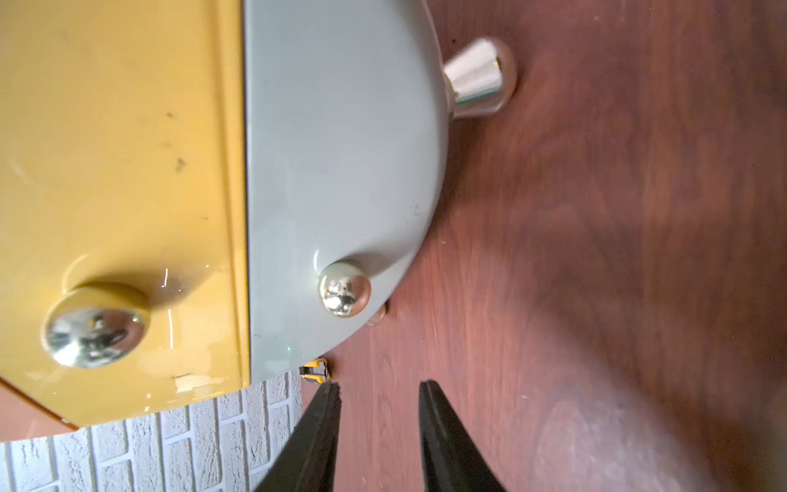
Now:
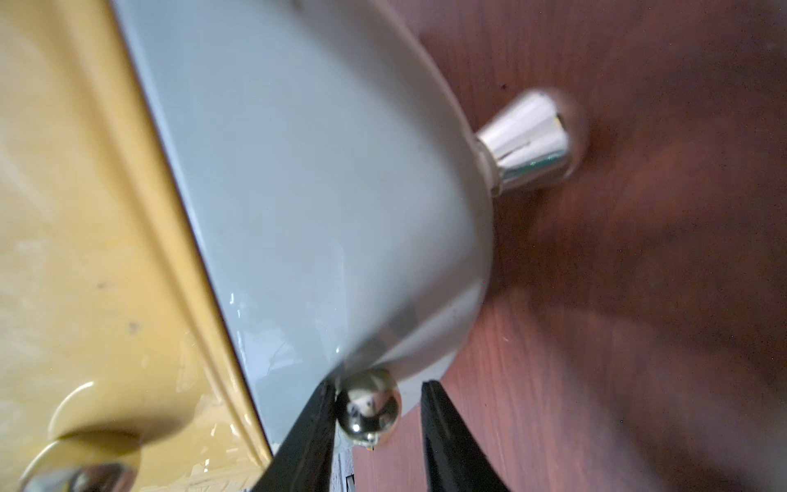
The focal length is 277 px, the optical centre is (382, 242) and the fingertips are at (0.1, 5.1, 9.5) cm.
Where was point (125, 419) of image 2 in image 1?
[142, 272]
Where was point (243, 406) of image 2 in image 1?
[241, 279]
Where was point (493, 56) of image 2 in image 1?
[448, 17]
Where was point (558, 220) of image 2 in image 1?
[489, 144]
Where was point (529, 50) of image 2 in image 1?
[474, 9]
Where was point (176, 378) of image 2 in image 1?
[198, 229]
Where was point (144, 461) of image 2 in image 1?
[152, 321]
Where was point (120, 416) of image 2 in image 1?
[139, 268]
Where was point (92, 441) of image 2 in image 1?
[110, 289]
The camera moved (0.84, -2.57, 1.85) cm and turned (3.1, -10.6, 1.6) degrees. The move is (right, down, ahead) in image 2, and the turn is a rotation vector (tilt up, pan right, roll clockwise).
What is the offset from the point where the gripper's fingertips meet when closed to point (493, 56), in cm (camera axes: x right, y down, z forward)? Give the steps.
Match in image 1: (448, 17)
Lens distortion: small, but non-square pixels can throw off triangulation
Depth: about 10.4 cm
Right of the camera: about 4.2 cm
Down from the camera: about -6.5 cm
From the fingertips = (right, down, depth) - fingertips = (4.2, -6.5, 10.4) - (0.1, 5.1, 9.5) = (4.1, -11.6, 0.9) cm
Is that point where the fingertips would close? no
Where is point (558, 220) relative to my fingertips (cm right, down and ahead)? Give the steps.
Match in image 1: (489, 144)
Lens distortion: small, but non-square pixels can throw off triangulation
Depth: about 8.5 cm
Right of the camera = (x - centre x) * depth / focal length = (558 - 382) * 8.5 / 277 = 5.4 cm
Down from the camera = (y - centre y) * depth / focal length = (220 - 242) * 8.5 / 277 = -0.7 cm
From the fingertips = (right, down, depth) - fingertips = (5.4, -0.7, 8.5) - (0.1, 5.1, 9.5) = (5.3, -5.8, -1.0) cm
Is that point where the fingertips would close? no
